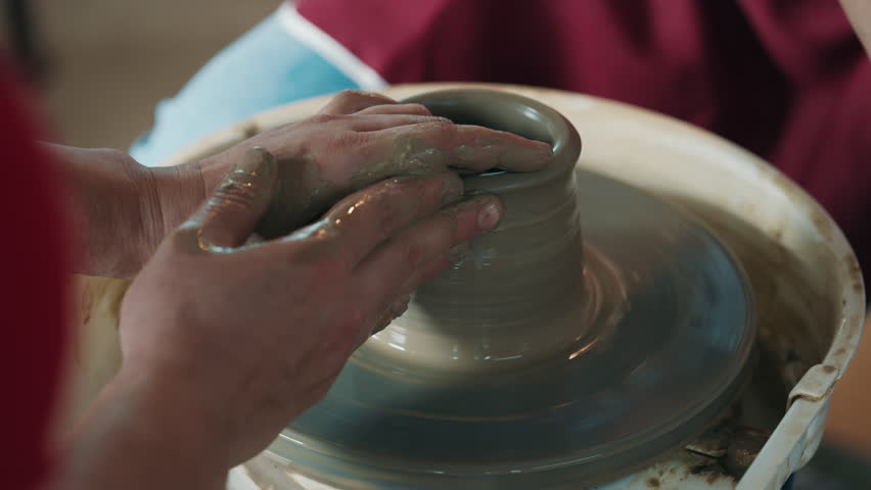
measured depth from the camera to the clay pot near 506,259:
71.9 cm
